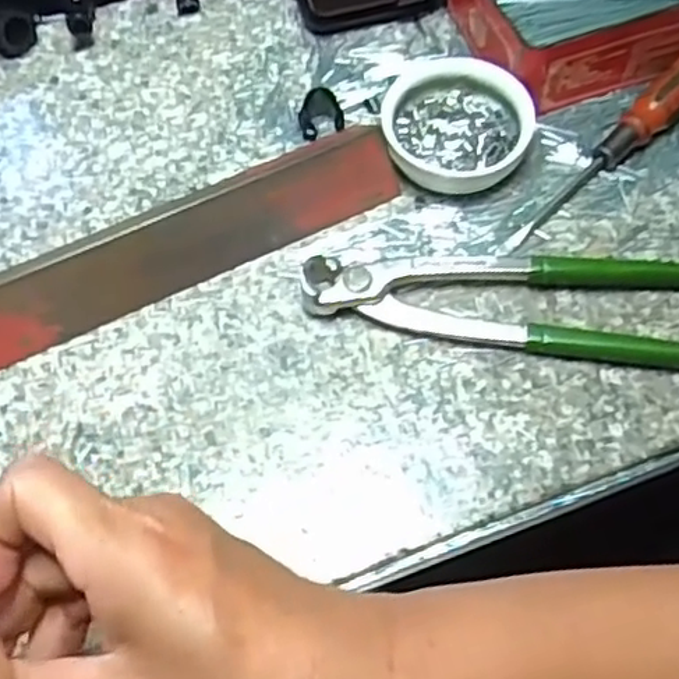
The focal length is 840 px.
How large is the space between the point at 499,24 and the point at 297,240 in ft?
0.486

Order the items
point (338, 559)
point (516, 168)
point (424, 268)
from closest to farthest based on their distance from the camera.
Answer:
point (338, 559) < point (424, 268) < point (516, 168)

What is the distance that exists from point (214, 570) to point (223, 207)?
0.687ft

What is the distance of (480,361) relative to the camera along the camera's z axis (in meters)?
0.375

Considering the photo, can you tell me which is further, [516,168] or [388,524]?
[516,168]

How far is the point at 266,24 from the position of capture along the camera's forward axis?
1.567ft

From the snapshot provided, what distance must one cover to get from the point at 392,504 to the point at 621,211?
186mm

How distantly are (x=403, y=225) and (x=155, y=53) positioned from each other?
18.1 cm

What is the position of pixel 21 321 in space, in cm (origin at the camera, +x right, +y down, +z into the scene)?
(-14.2, -0.8, 37.2)

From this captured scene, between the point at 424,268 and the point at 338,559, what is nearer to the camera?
the point at 338,559

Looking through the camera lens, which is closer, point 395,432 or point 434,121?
point 395,432

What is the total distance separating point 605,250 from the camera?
1.319ft

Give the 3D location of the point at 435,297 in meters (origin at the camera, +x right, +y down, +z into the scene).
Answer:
(0.045, -0.020, 0.391)

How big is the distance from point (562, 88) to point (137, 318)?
0.242 m

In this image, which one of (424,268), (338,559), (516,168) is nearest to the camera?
(338,559)

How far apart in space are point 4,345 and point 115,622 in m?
0.196

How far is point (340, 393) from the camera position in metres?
0.370

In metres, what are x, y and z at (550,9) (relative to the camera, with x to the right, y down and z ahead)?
(0.109, -0.171, 0.432)

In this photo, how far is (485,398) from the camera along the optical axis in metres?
0.368

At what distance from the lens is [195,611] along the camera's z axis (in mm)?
212

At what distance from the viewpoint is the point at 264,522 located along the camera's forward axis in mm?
345

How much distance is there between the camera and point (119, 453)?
35.9 centimetres

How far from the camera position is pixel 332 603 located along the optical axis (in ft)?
0.769
